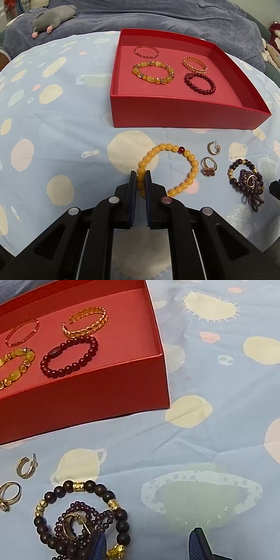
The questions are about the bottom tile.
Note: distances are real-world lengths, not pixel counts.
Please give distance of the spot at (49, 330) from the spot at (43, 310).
5.9 centimeters
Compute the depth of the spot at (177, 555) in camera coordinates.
12.9 centimeters
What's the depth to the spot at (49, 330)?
32.0 centimeters
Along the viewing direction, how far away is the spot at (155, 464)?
16.7 centimeters
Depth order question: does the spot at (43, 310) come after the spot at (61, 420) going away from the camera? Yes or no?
Yes
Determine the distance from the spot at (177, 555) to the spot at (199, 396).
11.7 centimeters
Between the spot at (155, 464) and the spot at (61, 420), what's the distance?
8.0 centimeters
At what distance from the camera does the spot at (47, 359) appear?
26.8 centimeters
